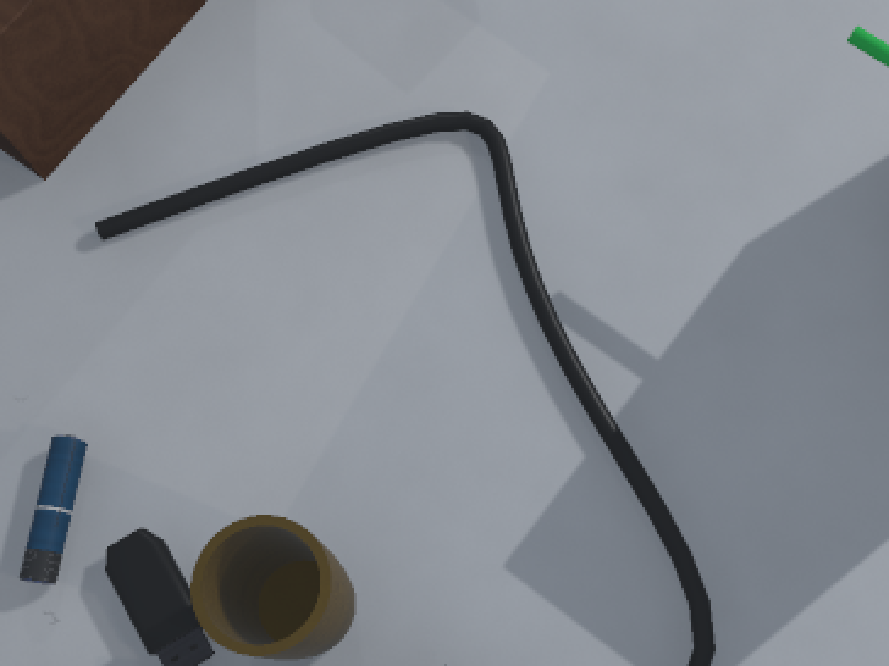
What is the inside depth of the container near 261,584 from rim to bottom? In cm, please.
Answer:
5.4
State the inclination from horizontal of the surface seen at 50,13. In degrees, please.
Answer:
90
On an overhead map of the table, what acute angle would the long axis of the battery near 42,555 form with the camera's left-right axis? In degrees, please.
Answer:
82
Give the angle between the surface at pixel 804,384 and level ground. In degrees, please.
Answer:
0
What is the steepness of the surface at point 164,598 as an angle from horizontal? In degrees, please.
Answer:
1
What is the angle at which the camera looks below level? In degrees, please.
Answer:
70
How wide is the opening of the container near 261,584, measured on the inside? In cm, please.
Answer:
3.0
